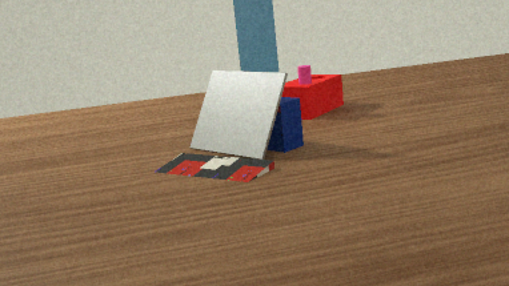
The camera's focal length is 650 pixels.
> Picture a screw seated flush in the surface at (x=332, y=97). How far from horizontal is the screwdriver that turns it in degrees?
0
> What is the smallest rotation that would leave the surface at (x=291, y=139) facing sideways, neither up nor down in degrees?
0
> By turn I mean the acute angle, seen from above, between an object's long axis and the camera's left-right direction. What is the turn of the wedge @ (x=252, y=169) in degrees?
35
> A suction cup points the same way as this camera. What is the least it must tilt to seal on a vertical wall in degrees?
14
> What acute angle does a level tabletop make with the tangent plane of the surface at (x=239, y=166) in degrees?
10
